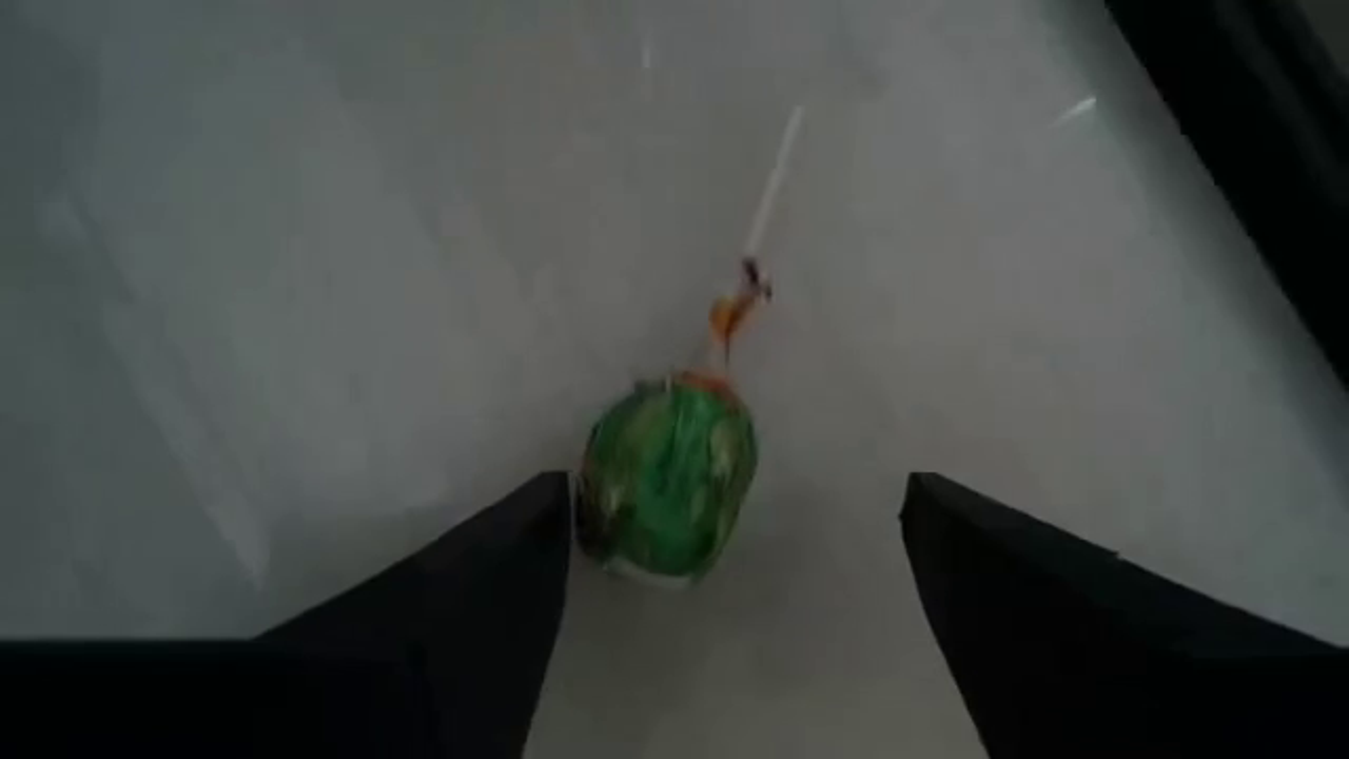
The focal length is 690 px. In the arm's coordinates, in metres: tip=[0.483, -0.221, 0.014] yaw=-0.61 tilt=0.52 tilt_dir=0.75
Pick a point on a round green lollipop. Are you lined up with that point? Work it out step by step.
Round green lollipop: at (665, 475)
Where the gripper would land: (745, 501)
Offset right in the picture ≈ -0.014 m
Offset up in the picture ≈ 0.003 m
Picture right, in the arm's axes = (cos(yaw), sin(yaw)) = (cos(-0.61), sin(-0.61)) = (0.820, -0.573)
Picture up, in the arm's axes = (-sin(yaw), cos(yaw)) = (0.573, 0.820)
Move = offset right × picture right + offset up × picture up = -0.014 × (0.820, -0.573) + 0.003 × (0.573, 0.820) = (-0.010, 0.010) m
Goal = tip + move = (0.483, -0.221) + (-0.010, 0.010) = (0.473, -0.211) m
Length of the move = √((-0.010)² + 0.010²) = 0.014 m
Lined up (within 0.02 m)? 0.014 < 0.02, so yes
